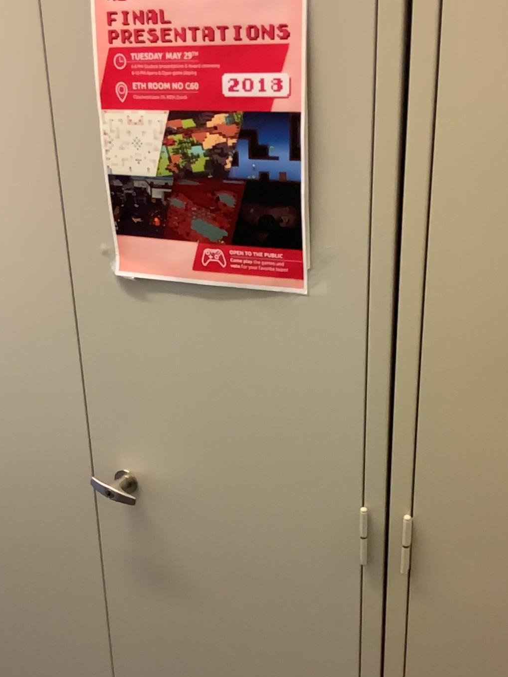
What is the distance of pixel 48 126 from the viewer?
1146 mm

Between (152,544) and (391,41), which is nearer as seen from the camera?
(391,41)

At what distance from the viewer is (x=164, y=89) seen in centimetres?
103

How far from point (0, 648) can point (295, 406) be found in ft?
2.96

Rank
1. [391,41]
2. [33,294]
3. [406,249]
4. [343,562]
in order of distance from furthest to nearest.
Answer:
[33,294], [343,562], [406,249], [391,41]

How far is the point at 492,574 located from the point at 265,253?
20.7 inches

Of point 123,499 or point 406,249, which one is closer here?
point 406,249

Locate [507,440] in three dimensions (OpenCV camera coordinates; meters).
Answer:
(0.32, 0.13, 0.98)

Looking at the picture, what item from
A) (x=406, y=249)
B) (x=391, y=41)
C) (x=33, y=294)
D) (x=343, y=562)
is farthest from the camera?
(x=33, y=294)

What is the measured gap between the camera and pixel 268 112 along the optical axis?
980mm

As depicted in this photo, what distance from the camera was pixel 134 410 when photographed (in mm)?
1236

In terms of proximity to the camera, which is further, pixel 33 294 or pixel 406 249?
pixel 33 294

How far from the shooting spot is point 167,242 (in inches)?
43.5

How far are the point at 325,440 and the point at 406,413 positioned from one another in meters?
0.13

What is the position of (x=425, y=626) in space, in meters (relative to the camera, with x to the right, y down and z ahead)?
(0.25, 0.41, 1.11)

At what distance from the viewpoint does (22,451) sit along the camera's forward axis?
1379 mm

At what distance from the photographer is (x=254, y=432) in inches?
45.1

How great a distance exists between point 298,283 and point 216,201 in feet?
0.50

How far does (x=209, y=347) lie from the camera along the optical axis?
1.14 m

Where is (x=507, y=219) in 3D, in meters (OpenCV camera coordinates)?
(0.29, -0.14, 0.90)

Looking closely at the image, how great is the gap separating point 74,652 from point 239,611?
1.32 feet

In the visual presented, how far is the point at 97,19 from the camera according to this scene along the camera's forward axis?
105 cm

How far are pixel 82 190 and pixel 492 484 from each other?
699 millimetres
